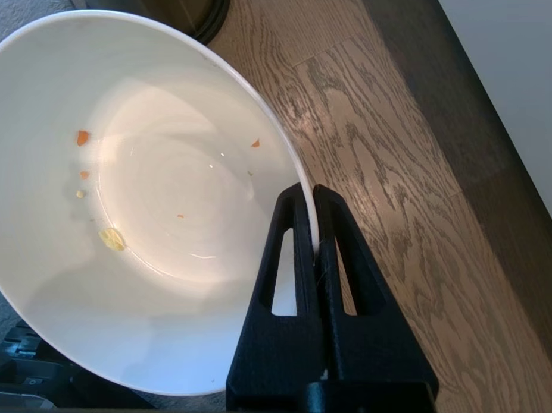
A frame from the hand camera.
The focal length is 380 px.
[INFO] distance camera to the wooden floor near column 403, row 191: 625 mm
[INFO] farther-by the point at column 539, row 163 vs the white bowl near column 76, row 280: 323 mm
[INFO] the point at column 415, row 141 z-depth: 626 mm
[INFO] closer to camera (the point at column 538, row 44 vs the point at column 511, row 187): the point at column 538, row 44
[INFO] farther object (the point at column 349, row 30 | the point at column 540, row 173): the point at column 349, row 30
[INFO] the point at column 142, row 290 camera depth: 180 mm
